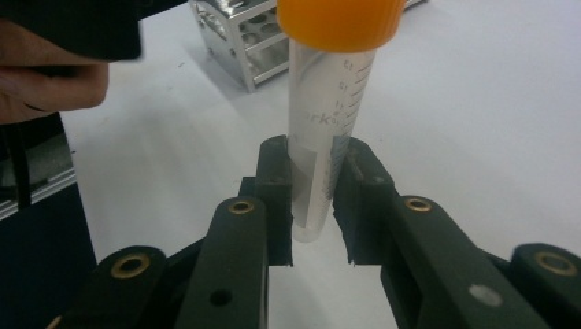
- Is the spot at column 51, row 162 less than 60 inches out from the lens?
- Yep.
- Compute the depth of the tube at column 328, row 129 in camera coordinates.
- The tube at column 328, row 129 has a depth from the camera of 2.8 inches.
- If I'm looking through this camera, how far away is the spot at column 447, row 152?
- From the viewpoint of this photo, the spot at column 447, row 152 is 8.3 inches away.
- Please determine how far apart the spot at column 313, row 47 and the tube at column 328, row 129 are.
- A straight line from the spot at column 313, row 47 to the tube at column 328, row 129 would be 0.9 inches long.
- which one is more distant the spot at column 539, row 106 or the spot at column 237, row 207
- Between the spot at column 539, row 106 and the spot at column 237, row 207, the greater distance from the camera belongs to the spot at column 539, row 106.
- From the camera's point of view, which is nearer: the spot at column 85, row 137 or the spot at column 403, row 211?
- In the depth comparison of the spot at column 85, row 137 and the spot at column 403, row 211, the closer one is the spot at column 403, row 211.
